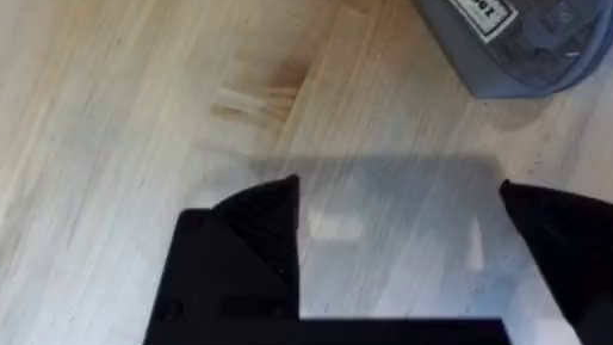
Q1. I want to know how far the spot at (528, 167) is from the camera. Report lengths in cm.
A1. 24.8 cm

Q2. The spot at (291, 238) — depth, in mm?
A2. 163 mm

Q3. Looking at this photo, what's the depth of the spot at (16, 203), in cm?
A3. 27.3 cm

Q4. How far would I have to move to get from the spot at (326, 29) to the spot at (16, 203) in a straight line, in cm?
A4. 22.3 cm

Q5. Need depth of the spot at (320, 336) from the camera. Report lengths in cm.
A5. 10.9 cm

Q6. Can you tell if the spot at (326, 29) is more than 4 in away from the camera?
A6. yes

